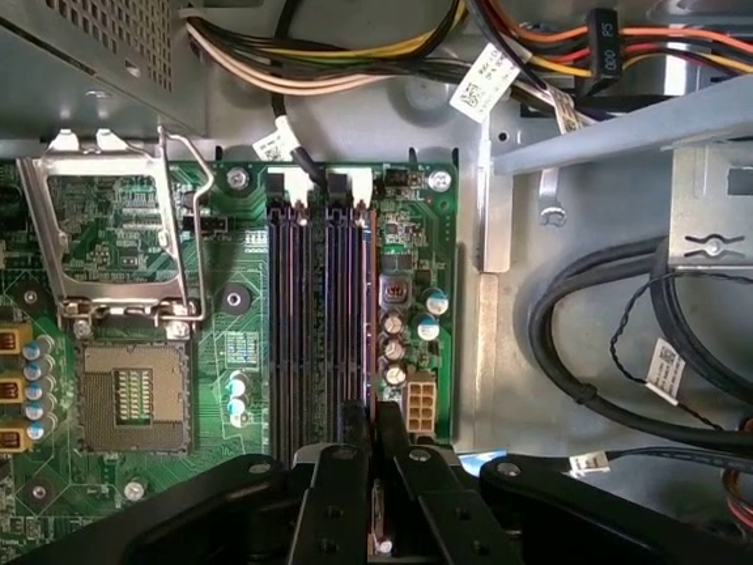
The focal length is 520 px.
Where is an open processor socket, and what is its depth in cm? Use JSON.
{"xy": [132, 395], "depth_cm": 19.0}
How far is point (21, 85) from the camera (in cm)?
10.8
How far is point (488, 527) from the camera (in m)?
0.08
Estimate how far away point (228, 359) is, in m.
0.19
